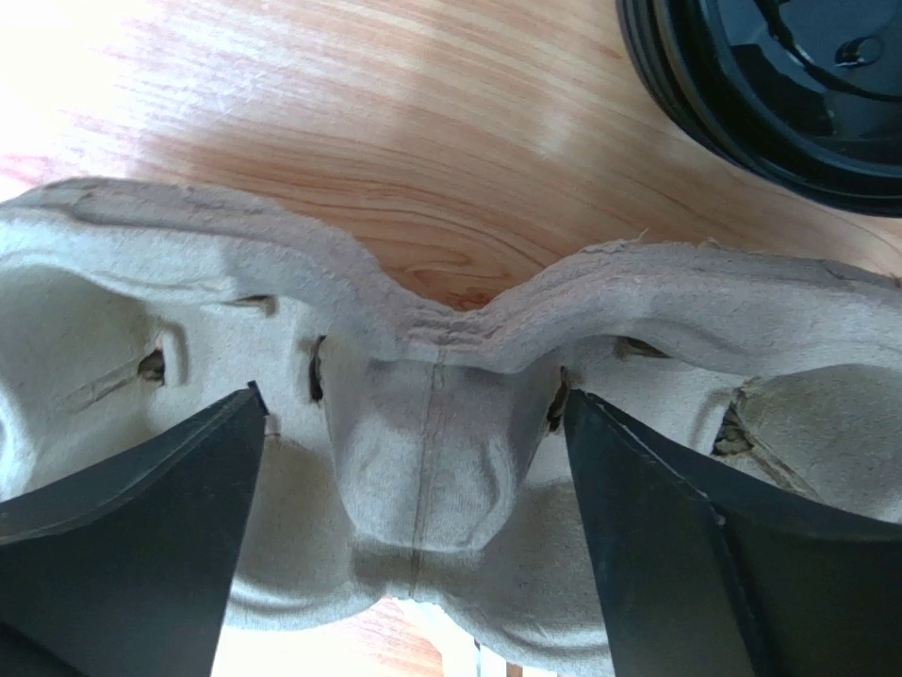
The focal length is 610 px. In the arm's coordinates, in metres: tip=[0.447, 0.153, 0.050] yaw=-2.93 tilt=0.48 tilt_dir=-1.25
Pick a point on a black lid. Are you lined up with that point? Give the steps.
Black lid: at (851, 95)
Going straight down, the gripper lands at: (411, 405)
Gap right in the picture ≈ 0.081 m
Gap up in the picture ≈ 0.071 m
Picture right, in the arm's axes = (cos(yaw), sin(yaw)) = (cos(-2.93), sin(-2.93)) = (-0.978, -0.210)
Picture up, in the arm's axes = (-sin(yaw), cos(yaw)) = (0.210, -0.978)
Move = gap right × picture right + gap up × picture up = 0.081 × (-0.978, -0.210) + 0.071 × (0.210, -0.978) = (-0.064, -0.086) m
Target = tip + move = (0.447, 0.153) + (-0.064, -0.086) = (0.383, 0.067) m
Distance to move = √((-0.064)² + (-0.086)²) = 0.107 m
Lined up (within 0.02 m)? 0.107 ≥ 0.02, so no
